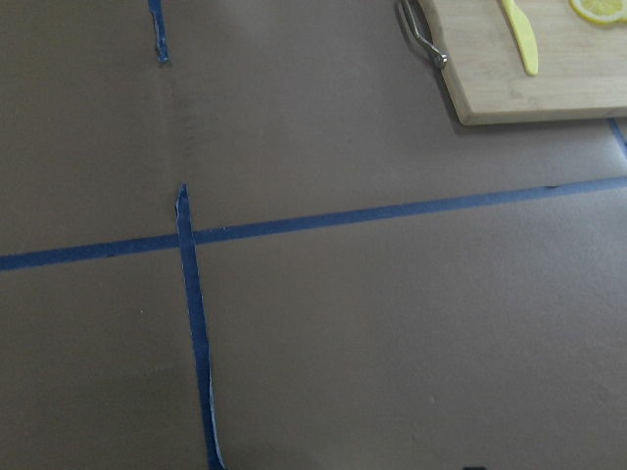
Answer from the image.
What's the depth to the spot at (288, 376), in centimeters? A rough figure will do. 29 centimetres from the camera.
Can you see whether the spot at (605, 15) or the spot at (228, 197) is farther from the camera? The spot at (605, 15), by depth.
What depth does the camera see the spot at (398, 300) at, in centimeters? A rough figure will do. Depth: 32 centimetres.
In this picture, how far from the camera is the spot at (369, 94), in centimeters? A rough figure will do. Maybe 39 centimetres.
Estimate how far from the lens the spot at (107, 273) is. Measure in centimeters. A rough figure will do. 29 centimetres from the camera.
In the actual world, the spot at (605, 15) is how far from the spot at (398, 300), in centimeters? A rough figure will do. Looks like 39 centimetres.
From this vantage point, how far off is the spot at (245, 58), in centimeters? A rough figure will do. About 37 centimetres from the camera.
